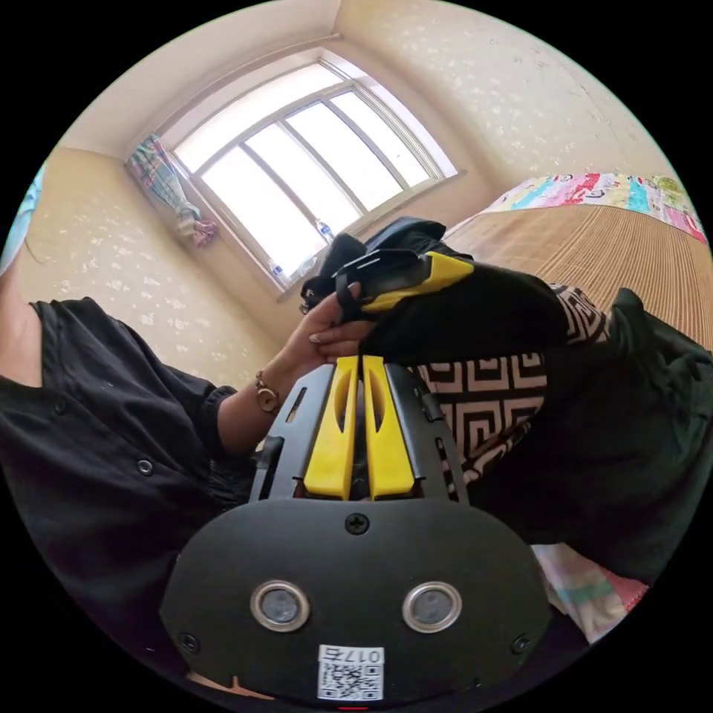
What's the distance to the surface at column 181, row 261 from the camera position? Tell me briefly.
1.16 meters, roughly.
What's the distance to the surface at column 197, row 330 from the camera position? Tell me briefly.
1.04 meters, roughly.
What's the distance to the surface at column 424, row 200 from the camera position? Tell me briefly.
1.48 meters, roughly.
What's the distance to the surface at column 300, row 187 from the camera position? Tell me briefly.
1.47 meters, roughly.
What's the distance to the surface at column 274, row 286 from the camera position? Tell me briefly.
1.67 meters, roughly.
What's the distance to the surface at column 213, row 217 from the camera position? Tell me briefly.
1.29 meters, roughly.
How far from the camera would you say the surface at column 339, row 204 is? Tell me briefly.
Somewhere near 1.59 meters.
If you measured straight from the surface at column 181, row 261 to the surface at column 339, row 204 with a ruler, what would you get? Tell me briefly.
About 1.45 meters apart.
